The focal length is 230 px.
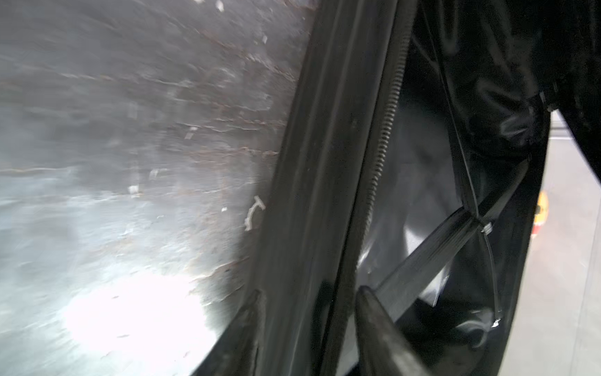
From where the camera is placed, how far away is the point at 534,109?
10.59 inches

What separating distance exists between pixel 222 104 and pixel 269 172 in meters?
0.057

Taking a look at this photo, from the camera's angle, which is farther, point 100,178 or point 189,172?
point 189,172

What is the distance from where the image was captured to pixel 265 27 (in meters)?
0.165

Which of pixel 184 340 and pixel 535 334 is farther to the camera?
pixel 535 334

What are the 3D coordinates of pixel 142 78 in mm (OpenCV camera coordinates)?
(-87, -57, 130)

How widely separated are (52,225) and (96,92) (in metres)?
0.065

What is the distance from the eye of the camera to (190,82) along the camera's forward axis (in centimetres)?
14.4

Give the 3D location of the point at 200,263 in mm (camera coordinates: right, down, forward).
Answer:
(-67, 47, 163)

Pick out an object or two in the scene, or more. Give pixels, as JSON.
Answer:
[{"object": "open zipper", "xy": [384, 135]}]

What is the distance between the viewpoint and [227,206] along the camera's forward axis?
0.168m

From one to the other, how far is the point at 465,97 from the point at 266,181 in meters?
0.269

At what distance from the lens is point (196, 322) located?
16.8cm

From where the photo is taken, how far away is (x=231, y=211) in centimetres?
17.0

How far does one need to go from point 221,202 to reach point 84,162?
0.238 ft

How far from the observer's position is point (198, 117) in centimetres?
14.9

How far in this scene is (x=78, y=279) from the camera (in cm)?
12.9

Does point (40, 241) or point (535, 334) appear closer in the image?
point (40, 241)
